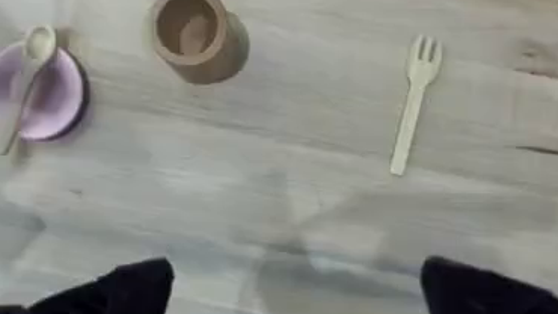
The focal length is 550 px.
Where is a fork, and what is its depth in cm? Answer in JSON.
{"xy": [415, 80], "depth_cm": 44.2}
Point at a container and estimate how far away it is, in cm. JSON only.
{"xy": [192, 33], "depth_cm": 44.0}
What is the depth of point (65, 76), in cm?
44.5
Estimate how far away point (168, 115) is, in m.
0.453
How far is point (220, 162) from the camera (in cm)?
45.4
